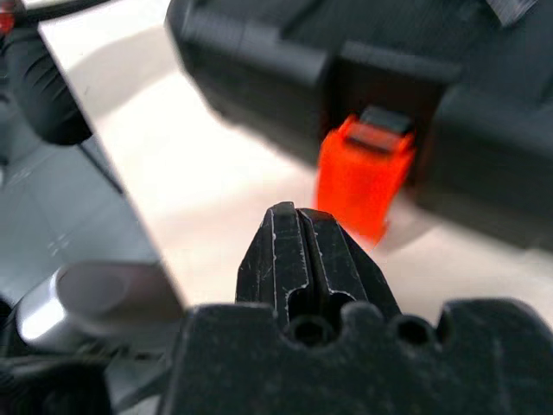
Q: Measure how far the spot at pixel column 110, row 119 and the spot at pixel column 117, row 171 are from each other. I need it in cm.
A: 5.0 centimetres
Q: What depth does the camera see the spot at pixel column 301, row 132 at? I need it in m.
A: 0.139 metres
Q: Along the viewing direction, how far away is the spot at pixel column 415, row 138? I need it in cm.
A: 11.0 centimetres
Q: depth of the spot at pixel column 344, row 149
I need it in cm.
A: 11.3 centimetres
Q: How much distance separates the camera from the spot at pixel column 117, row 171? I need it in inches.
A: 7.7 inches
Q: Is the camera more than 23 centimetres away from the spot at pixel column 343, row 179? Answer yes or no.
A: no
